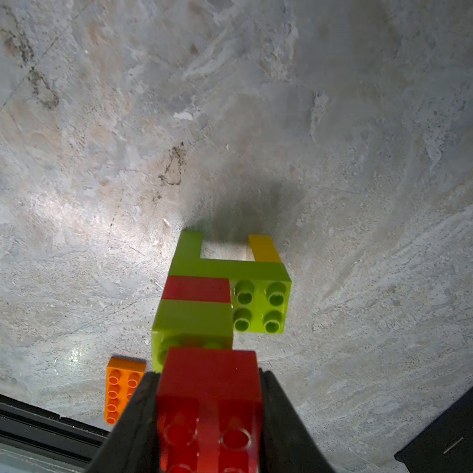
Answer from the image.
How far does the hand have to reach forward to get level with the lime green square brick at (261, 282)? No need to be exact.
5 centimeters
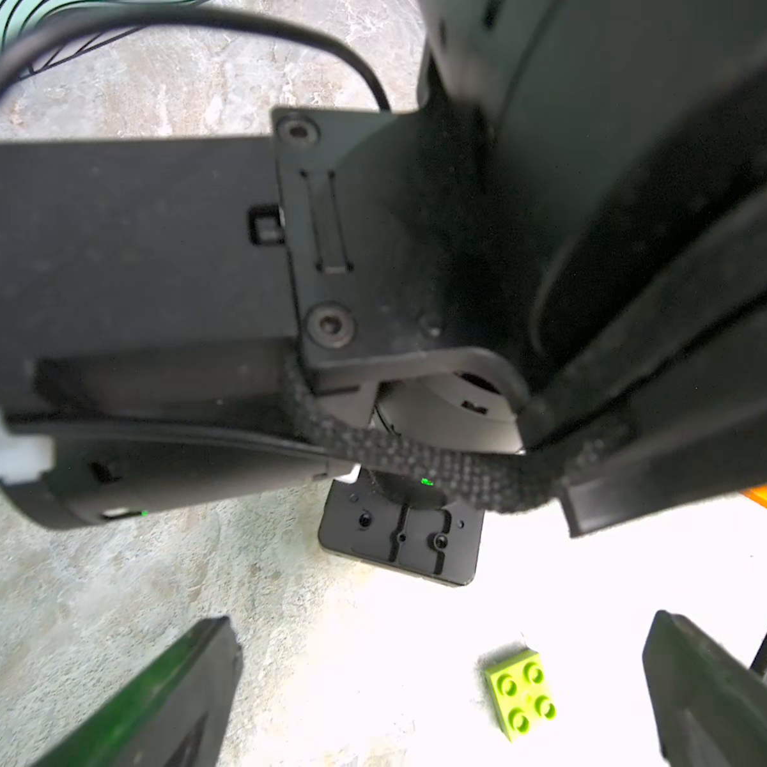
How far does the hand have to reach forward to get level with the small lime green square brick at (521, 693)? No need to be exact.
8 centimeters
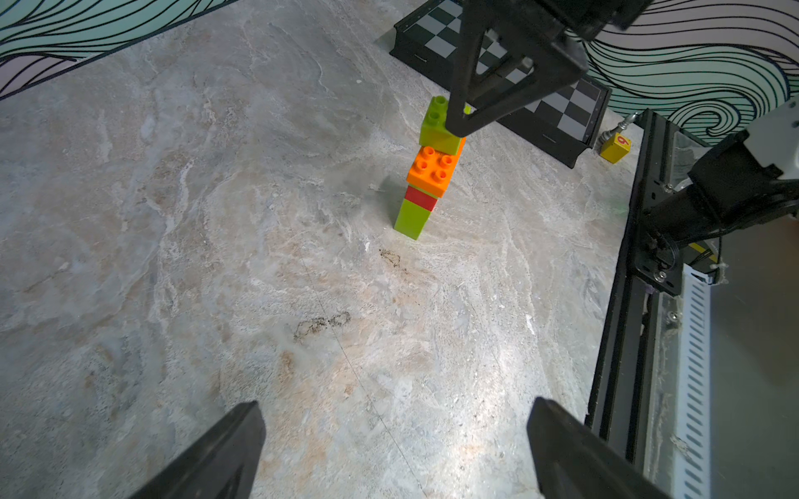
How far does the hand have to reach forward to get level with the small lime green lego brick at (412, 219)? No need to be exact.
23 centimeters
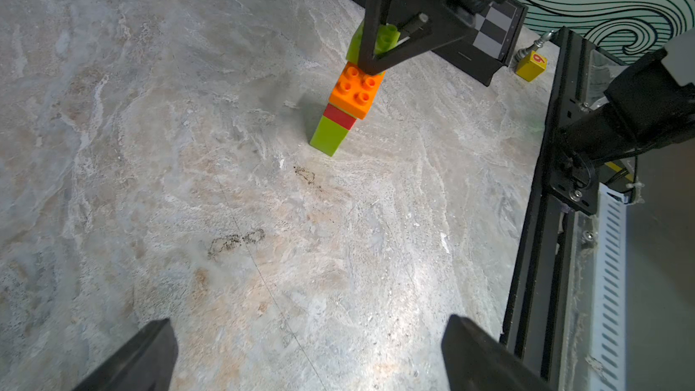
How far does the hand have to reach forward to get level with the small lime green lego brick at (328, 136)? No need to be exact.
23 centimeters
